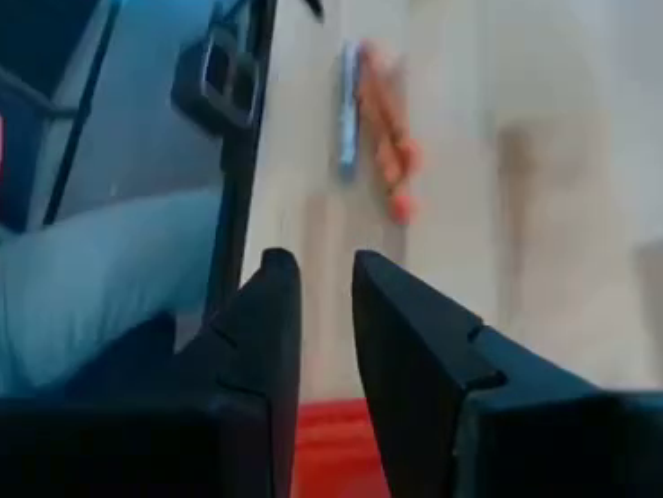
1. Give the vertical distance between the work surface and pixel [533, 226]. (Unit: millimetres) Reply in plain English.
Its height is 0 millimetres.
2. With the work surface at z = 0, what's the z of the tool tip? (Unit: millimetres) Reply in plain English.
The tips are 145 millimetres up.
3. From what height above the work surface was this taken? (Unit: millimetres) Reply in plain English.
The camera is at 237 millimetres.
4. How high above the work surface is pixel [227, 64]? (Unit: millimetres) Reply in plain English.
Its height is 36 millimetres.
